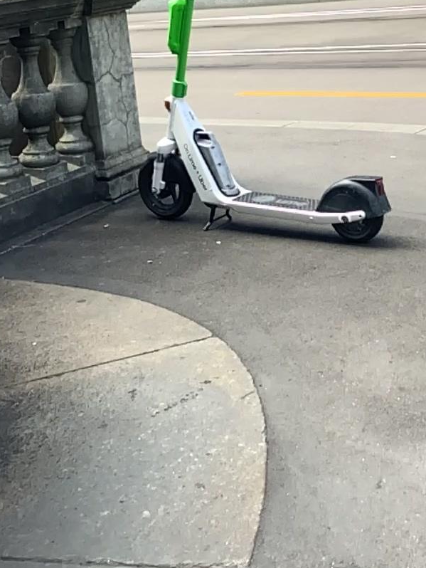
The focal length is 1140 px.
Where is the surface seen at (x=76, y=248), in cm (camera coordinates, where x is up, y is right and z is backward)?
(15, -56, -472)

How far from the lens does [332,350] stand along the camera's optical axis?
3.58 meters

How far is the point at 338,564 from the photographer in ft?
8.23

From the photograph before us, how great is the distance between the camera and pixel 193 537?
2.65 meters

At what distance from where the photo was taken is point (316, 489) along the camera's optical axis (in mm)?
2809

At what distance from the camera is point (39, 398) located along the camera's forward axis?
3.41 m

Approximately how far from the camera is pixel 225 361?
11.7ft

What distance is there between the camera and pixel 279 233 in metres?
4.72

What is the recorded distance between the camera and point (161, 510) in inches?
109

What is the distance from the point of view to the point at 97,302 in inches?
163
